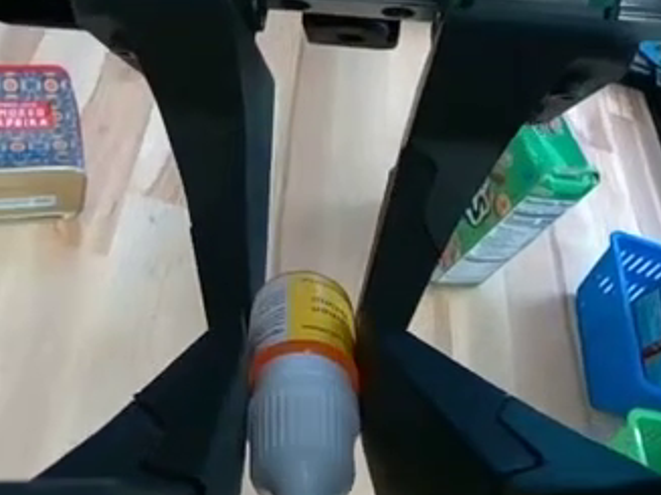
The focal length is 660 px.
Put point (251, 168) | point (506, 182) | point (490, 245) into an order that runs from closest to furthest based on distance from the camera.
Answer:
point (251, 168)
point (506, 182)
point (490, 245)

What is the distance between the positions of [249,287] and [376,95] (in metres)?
0.432

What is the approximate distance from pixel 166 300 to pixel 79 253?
2.23 inches

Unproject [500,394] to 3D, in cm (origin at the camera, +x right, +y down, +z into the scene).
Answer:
(1.9, 1.7, 7.9)

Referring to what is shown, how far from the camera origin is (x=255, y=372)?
0.098m

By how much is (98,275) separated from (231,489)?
0.985 feet

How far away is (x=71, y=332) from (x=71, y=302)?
0.018 meters

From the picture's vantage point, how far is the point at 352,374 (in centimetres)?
9.9

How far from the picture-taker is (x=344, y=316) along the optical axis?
108mm

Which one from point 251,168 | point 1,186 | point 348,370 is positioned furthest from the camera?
point 1,186

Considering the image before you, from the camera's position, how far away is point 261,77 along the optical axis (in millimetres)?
130

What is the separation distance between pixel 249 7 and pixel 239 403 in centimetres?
7.2

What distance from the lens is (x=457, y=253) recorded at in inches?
16.52

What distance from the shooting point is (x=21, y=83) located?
0.355 m

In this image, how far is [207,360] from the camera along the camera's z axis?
8.6 cm

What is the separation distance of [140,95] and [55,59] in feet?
0.207

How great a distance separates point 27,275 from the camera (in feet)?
1.129

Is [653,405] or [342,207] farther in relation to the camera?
[342,207]

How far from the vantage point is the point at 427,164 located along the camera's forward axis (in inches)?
4.48

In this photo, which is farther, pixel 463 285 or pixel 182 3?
pixel 463 285

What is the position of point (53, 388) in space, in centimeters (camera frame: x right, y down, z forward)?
(-14.0, 7.2, 31.9)

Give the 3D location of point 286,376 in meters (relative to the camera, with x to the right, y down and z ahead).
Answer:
(-0.007, 0.018, 0.094)

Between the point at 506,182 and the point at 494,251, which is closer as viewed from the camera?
the point at 506,182
